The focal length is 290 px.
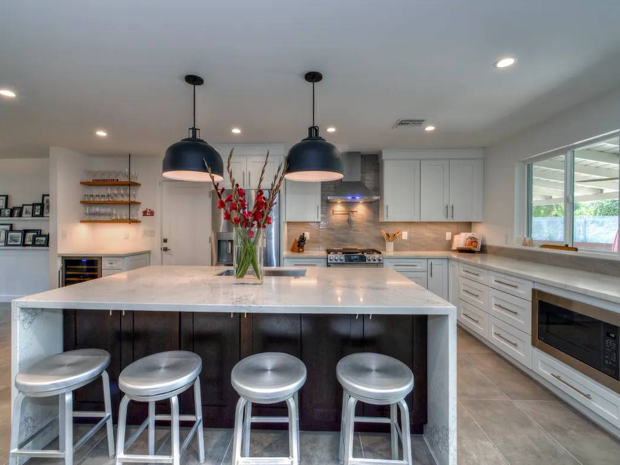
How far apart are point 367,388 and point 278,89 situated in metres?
2.16

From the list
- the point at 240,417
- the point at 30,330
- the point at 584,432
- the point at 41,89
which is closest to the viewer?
the point at 240,417

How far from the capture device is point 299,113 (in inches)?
111

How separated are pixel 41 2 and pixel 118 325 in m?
1.78

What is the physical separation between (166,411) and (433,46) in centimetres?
289

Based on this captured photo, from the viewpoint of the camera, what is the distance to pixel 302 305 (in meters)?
1.41

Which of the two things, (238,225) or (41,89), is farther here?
(41,89)

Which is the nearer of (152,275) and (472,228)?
(152,275)

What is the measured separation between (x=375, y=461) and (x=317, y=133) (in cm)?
188

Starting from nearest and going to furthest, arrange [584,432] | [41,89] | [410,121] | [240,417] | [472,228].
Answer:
[240,417], [584,432], [41,89], [410,121], [472,228]

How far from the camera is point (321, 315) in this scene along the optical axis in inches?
69.8

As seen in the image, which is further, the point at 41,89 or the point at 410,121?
the point at 410,121

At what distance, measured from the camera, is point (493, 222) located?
3.92 metres

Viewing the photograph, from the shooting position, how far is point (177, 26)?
62.3 inches

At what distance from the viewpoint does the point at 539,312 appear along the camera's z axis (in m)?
2.32

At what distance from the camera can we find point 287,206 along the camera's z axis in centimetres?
417

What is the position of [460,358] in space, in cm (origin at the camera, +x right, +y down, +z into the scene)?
(148, 125, 287)

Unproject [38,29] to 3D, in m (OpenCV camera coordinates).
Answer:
(-1.53, -1.14, 1.60)

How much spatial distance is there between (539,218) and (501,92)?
172 centimetres

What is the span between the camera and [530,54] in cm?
187

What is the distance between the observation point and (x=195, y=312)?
5.91ft

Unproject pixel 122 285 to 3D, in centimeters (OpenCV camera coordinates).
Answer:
(-119, 34, 182)

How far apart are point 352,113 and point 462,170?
7.29 ft
